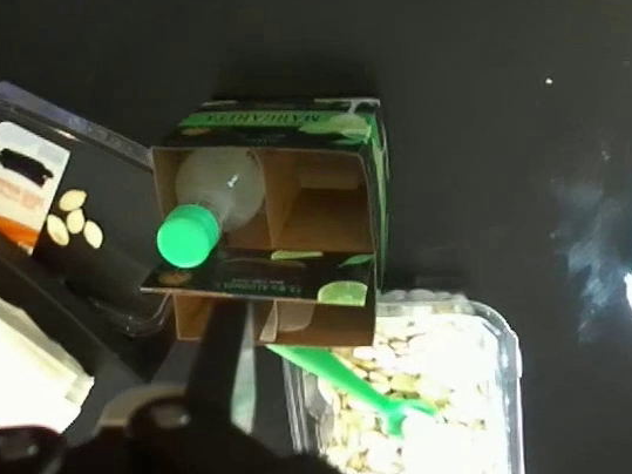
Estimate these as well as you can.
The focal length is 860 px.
How far into the scene is the carton near (321, 126), counting from the camera? Report lengths in centimeters. Just the number.
47.0
What is the distance between the camera and the surface at (378, 13)? Report lengths in centimeters. Just the number.
51.3
When you look at this photo, can you tell me which of the two, the surface at (558, 468) or the surface at (286, 251), is positioned farther away from the camera that took it?
surface at (558, 468)
In this picture, how far from the camera is the surface at (535, 241)? Report lengths in centimeters. Just the number.
55.3
Tell me how much more distant the surface at (60, 327) is than the surface at (350, 228). Report lengths in centimeters. Just the number.
10.7
Guess how far the surface at (453, 374) is from the lens. Report lengths in centimeters. Just the number.
54.5
